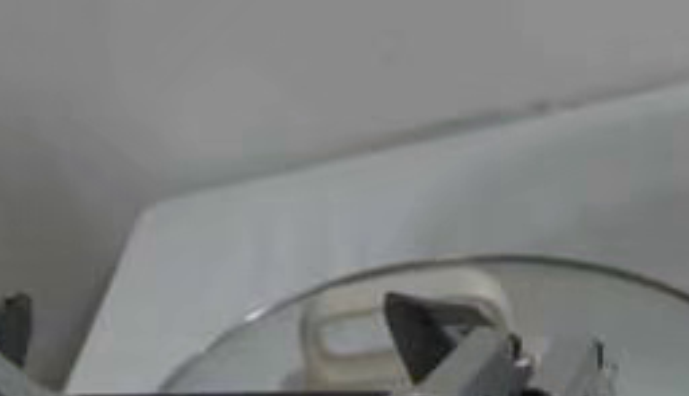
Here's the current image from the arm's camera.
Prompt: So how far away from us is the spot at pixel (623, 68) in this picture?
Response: 729 mm

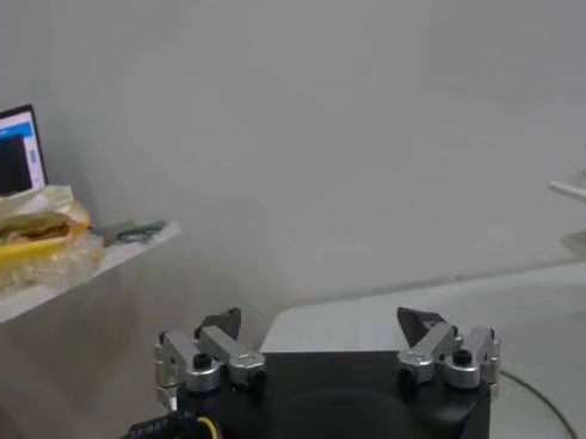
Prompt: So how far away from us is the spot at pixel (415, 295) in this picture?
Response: 646 mm

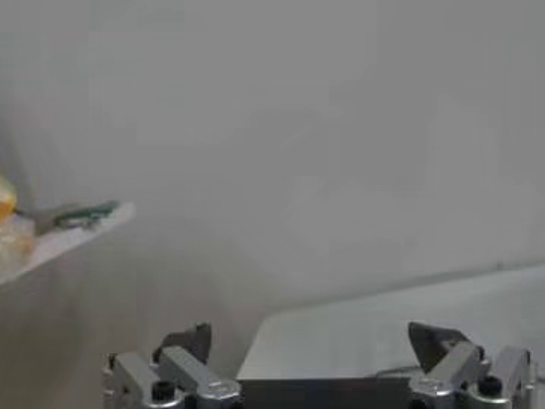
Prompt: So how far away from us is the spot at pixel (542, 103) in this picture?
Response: 602 mm

